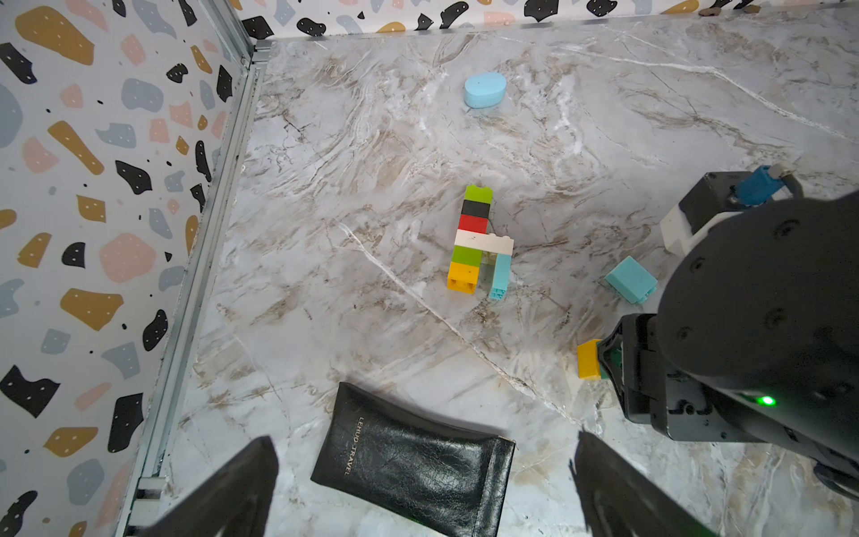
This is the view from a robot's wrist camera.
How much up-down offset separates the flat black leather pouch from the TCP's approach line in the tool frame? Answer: Down 7.3 inches.
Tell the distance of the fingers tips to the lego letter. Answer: 10.4 inches.
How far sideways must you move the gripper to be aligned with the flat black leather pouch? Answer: Left 0.4 inches.
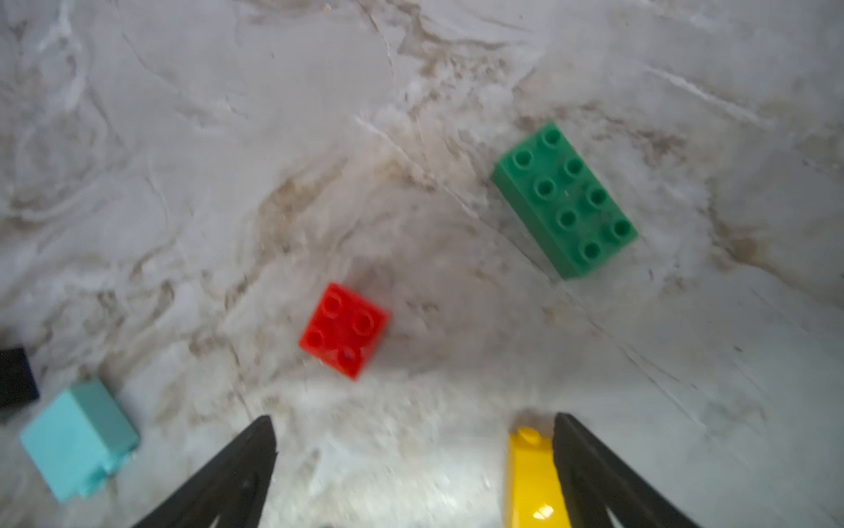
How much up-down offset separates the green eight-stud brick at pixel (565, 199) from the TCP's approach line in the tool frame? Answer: Up 2.0 inches.
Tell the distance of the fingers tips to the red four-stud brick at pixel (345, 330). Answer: 2.2 inches.
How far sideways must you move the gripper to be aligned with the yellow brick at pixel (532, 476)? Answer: Right 1.9 inches.
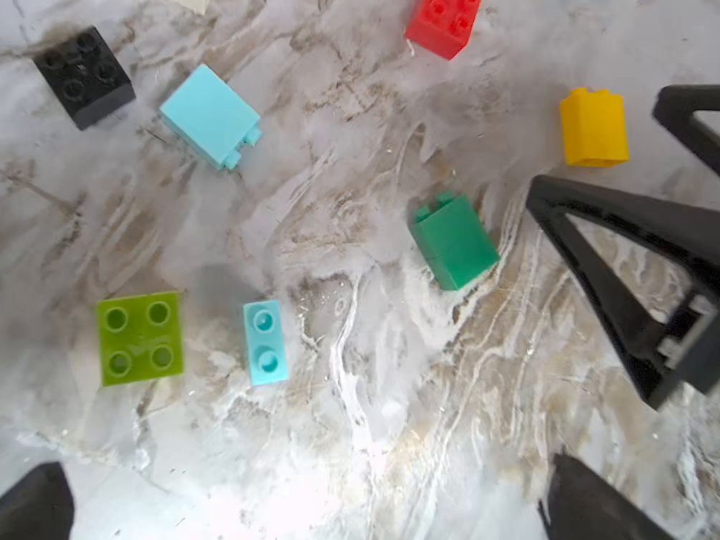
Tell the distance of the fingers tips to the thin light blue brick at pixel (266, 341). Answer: 4.3 inches.
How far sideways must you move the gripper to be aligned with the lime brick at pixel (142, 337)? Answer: Left 2.6 inches.
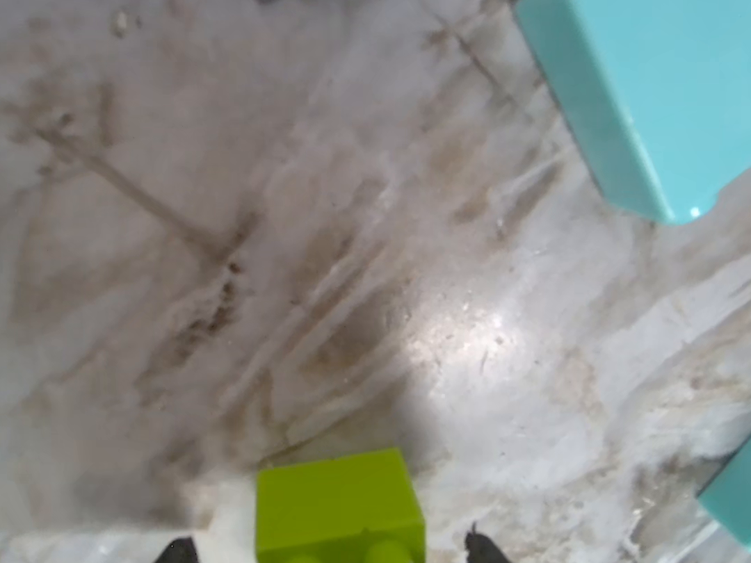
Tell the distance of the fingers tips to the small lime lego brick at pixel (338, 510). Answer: 0.5 inches.
